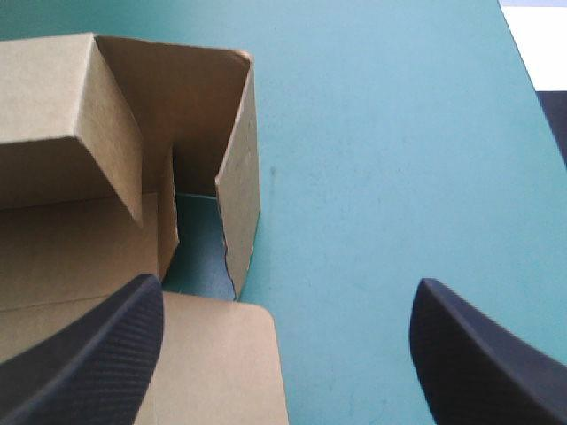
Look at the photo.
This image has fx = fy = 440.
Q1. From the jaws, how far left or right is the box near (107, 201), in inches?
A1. Best guess: 6.7 inches to the left.

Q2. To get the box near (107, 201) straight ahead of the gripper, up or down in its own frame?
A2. It's down.

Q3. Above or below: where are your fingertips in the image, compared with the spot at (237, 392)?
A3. In the image, the fingertips are above the spot at (237, 392).

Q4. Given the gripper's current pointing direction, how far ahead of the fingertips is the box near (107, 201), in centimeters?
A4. That'd be 28.9 centimeters.

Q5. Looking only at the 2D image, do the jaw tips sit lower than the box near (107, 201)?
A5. Yes.

